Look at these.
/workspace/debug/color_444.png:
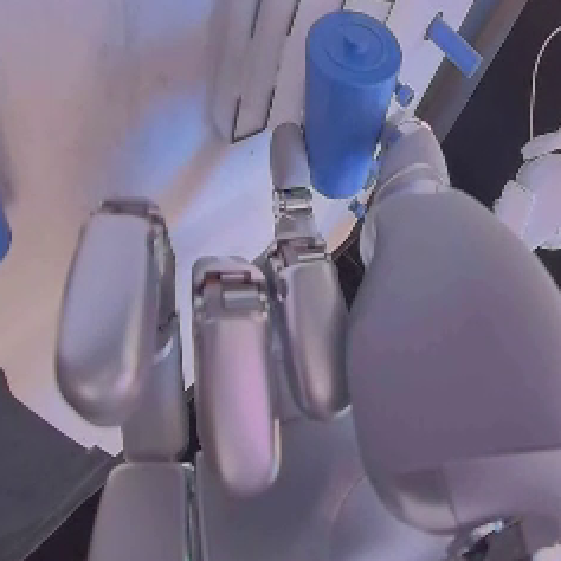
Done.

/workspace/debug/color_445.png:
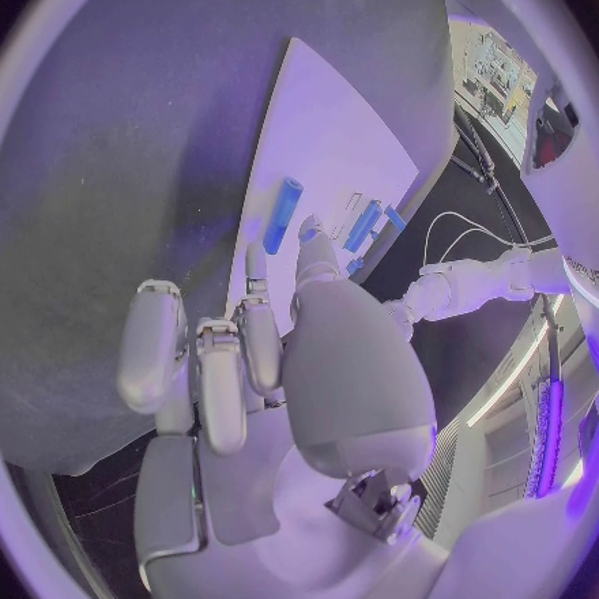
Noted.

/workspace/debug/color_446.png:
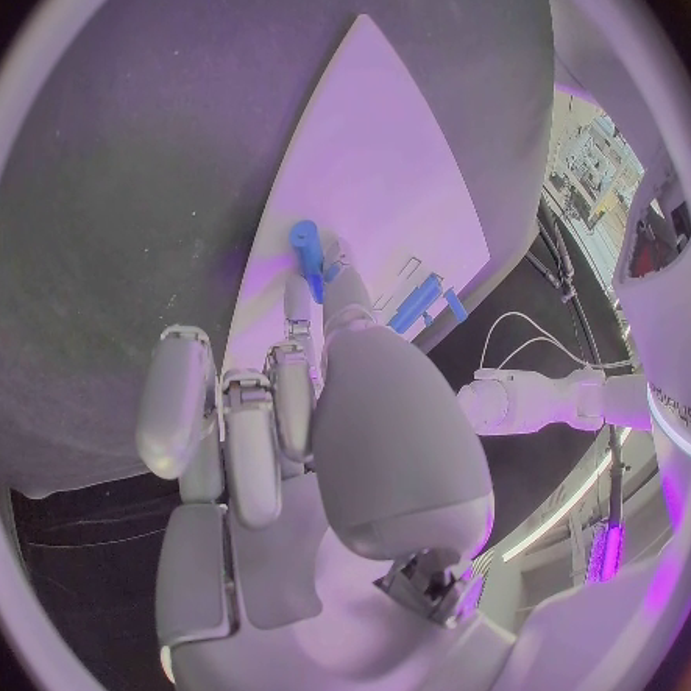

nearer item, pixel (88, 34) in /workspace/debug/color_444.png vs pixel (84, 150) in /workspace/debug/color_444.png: Pixel (88, 34) in /workspace/debug/color_444.png
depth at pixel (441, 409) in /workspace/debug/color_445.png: 93.0 centimeters
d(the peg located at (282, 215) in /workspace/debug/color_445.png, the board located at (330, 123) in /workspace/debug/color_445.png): 6.5 centimeters
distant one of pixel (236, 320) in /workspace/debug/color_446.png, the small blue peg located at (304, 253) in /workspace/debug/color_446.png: Pixel (236, 320) in /workspace/debug/color_446.png
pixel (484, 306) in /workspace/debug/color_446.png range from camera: 68.7 centimeters
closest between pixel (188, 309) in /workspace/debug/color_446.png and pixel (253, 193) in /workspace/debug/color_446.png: Pixel (253, 193) in /workspace/debug/color_446.png
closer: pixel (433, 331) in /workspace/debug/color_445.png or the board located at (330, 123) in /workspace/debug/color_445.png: The board located at (330, 123) in /workspace/debug/color_445.png
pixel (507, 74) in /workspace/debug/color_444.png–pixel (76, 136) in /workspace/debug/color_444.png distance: 76.0 centimeters
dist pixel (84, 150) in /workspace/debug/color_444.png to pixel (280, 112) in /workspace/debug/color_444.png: 7.9 centimeters
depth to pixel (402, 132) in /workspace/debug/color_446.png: 8.5 centimeters
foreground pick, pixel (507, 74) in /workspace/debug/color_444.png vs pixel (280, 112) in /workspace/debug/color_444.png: Pixel (280, 112) in /workspace/debug/color_444.png
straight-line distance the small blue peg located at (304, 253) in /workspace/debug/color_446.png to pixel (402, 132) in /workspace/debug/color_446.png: 7.4 centimeters
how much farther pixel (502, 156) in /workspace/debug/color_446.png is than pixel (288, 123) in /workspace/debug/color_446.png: 7.1 centimeters
